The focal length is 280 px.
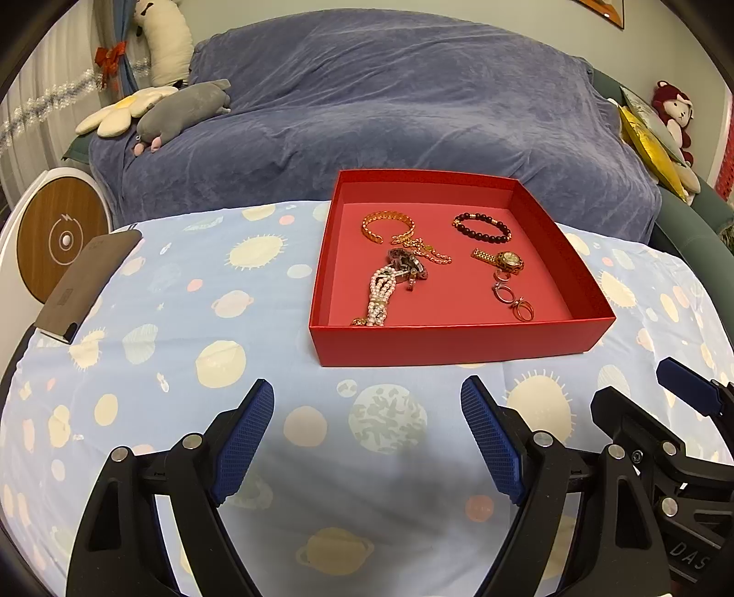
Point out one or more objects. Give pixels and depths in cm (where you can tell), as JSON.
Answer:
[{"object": "red tray", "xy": [454, 342], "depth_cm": 18.1}, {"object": "pearl bracelet", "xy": [381, 296]}, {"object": "dark bead bracelet", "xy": [482, 228]}, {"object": "dark flat case", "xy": [87, 285]}, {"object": "gold bangle", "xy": [388, 223]}, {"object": "blue cover", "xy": [376, 115], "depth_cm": 68.3}]

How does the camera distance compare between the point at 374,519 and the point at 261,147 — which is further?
the point at 261,147

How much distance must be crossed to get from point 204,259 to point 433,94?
39.08 inches

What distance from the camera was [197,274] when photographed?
26.8 cm

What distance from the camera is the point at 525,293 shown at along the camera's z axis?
250mm

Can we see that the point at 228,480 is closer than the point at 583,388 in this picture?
Yes

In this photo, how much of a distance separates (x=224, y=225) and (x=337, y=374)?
0.26 m

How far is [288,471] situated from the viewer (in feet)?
0.50

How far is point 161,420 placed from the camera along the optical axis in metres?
0.17

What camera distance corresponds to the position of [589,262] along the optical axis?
0.29m

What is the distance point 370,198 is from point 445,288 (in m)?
0.17

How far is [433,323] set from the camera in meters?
0.23

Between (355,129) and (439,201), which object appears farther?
(355,129)

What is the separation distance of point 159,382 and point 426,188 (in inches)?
14.25

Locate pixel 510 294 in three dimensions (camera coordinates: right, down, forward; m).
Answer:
(0.136, -0.014, 0.250)

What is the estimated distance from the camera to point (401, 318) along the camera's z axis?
0.23 metres

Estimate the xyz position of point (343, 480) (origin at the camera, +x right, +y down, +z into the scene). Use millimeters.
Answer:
(-15, 105, 152)

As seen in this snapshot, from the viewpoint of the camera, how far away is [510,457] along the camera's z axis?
6.6 cm
